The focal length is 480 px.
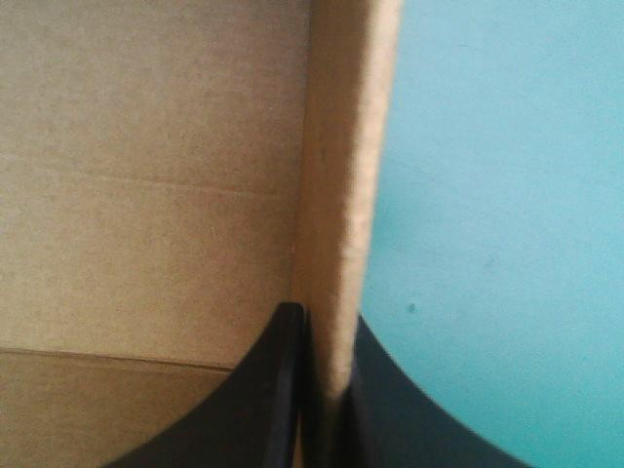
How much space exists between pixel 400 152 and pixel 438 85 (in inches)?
1.14

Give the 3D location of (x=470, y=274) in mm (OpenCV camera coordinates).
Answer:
(66, 26, 201)

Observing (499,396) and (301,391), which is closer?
(301,391)

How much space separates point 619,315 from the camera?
20.6 cm

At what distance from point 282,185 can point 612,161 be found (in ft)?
0.431

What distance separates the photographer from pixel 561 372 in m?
0.210

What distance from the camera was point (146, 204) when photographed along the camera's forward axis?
0.185 m

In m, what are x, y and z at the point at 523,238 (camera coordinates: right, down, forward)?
(0.087, 0.011, 0.198)

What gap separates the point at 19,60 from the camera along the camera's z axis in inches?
6.95

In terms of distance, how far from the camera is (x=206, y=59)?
175 millimetres

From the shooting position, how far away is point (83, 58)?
175mm

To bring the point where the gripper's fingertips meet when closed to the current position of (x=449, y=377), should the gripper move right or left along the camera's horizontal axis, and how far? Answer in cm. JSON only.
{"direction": "right", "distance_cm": 5.8}

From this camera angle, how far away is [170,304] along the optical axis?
19.2 cm

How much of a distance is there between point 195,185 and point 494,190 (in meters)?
0.118

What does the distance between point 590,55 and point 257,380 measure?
0.178 meters

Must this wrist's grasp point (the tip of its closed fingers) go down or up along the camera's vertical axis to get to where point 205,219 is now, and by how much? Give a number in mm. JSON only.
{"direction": "up", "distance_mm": 29}

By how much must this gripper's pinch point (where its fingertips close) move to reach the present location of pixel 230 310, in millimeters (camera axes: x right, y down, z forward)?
(-33, 8, 71)

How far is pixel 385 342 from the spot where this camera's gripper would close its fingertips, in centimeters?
9.1

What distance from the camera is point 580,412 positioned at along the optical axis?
213 millimetres

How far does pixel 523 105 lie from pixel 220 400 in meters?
0.164

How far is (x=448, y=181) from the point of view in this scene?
193mm

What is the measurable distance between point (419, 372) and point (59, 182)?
0.541ft

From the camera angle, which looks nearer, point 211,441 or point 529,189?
point 211,441

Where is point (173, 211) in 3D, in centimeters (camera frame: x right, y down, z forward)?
(-5.3, 0.0, 18.6)

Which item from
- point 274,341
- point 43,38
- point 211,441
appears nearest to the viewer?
point 211,441

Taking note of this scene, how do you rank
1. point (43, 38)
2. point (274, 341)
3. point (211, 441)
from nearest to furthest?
point (211, 441), point (274, 341), point (43, 38)
